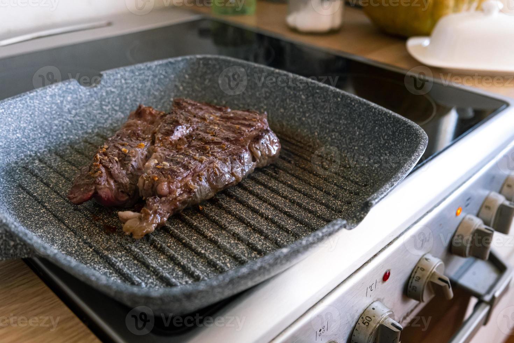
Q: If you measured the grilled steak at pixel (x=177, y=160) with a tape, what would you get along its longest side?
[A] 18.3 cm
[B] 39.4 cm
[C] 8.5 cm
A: A
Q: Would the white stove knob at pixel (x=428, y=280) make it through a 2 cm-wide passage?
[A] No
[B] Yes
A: A
